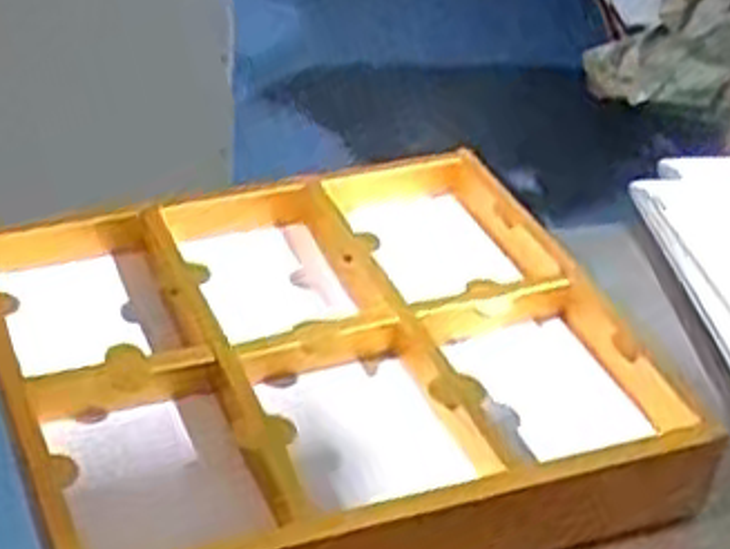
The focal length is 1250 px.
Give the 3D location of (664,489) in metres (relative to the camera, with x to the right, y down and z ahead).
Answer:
(0.198, 0.145, 0.855)

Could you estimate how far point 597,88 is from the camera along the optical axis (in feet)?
7.936

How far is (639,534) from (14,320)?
0.485 m

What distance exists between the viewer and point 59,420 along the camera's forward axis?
33.51 inches

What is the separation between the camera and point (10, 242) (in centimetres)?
95.0

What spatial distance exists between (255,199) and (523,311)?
231mm

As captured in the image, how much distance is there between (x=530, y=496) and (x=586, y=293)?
218 millimetres

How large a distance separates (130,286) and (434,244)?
24.9cm

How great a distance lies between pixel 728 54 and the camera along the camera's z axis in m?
2.310

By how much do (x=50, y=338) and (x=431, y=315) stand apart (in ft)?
0.986

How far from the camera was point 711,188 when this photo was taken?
1160 millimetres

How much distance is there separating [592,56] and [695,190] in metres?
1.338

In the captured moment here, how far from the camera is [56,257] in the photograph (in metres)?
0.966

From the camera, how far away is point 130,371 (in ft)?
2.796

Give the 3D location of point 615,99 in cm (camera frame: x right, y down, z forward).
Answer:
(45.6, -32.0, 240.6)

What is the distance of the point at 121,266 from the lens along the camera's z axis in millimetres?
971

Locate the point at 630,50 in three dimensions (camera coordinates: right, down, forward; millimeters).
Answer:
(481, -408, 2401)

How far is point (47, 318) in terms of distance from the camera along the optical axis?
97.4 cm
